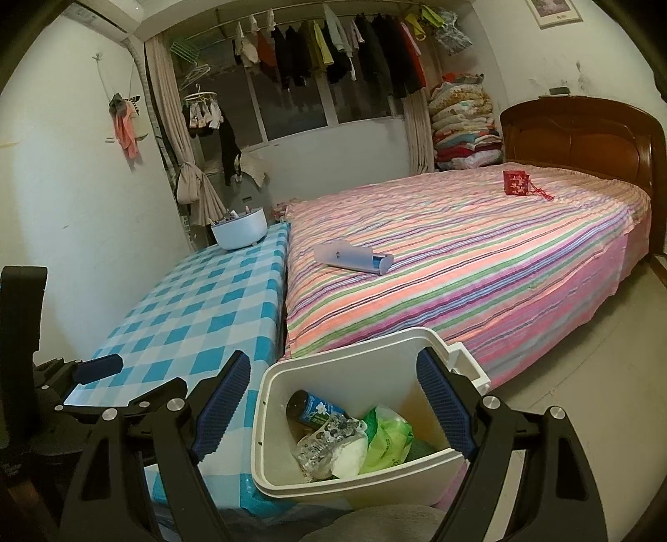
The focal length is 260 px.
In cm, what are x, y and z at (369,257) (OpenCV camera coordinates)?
(6.2, -4.6, 44.0)

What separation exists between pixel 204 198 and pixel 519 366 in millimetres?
2105

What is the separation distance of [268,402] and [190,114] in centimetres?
215.1

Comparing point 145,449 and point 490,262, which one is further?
point 490,262

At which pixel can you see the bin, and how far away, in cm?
(359, 486), 15.5 cm

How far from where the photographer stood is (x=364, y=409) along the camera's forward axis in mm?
331

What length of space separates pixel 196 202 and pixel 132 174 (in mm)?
718

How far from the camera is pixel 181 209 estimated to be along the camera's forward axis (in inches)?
64.50

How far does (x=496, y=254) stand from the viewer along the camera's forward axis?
0.429 m

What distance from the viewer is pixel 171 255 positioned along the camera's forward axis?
1.387 m

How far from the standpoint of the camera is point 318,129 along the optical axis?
2.494 m

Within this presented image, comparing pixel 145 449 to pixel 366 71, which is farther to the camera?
pixel 366 71

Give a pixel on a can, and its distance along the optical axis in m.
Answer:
(311, 409), 0.285 m

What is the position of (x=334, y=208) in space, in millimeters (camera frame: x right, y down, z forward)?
(4, -337, 1119)

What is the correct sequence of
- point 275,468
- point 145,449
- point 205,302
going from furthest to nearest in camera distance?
point 205,302 → point 275,468 → point 145,449

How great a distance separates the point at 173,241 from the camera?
1439mm

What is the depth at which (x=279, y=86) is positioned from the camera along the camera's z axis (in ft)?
7.181

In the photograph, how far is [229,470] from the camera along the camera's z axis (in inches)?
7.12

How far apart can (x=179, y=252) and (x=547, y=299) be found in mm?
1882
